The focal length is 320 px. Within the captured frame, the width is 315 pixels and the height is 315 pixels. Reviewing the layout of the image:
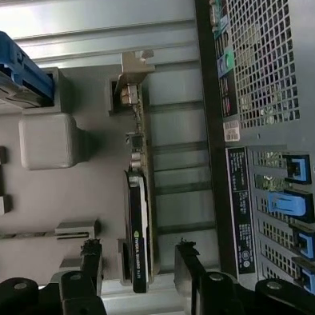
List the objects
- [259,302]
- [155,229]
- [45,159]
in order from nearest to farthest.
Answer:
[259,302]
[45,159]
[155,229]

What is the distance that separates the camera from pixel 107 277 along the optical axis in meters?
0.302

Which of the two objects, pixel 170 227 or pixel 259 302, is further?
pixel 170 227

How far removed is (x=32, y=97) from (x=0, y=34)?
8.6 cm

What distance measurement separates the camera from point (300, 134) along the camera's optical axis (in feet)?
0.578

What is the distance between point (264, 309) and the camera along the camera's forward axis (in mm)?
99

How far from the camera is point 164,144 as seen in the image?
0.312 meters

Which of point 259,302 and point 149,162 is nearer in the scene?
point 259,302

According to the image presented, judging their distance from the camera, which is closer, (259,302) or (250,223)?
(259,302)

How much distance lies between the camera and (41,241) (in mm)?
294

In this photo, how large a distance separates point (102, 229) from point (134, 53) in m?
0.182

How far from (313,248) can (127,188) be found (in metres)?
0.122

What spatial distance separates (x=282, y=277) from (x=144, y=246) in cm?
11.5

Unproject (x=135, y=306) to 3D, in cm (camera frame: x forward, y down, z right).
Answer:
(31.5, 15.1, -2.2)

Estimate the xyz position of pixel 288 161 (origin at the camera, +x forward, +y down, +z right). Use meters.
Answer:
(0.189, 0.003, 0.074)

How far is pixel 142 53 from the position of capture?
0.598 feet

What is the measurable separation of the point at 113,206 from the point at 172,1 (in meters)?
0.207

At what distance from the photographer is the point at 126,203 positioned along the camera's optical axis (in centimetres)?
24.0

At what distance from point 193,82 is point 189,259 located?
0.708 feet

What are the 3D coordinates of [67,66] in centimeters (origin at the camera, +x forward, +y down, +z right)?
(30.1, -8.9, -8.8)

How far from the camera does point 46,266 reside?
0.968 ft

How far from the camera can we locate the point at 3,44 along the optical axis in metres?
0.145

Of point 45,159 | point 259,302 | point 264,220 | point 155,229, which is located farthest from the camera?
point 155,229
